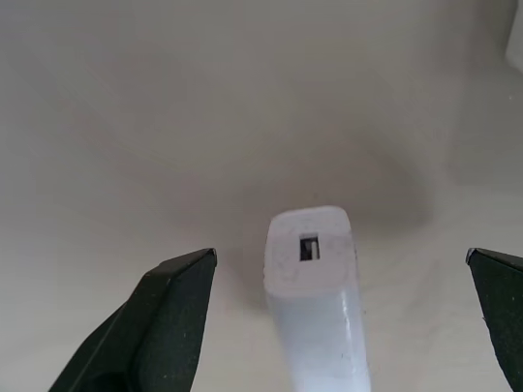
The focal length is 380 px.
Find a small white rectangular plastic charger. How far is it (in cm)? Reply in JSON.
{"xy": [316, 304], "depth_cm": 9.1}
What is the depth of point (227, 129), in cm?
10.0
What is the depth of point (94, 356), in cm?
6.0
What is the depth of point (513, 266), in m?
0.081
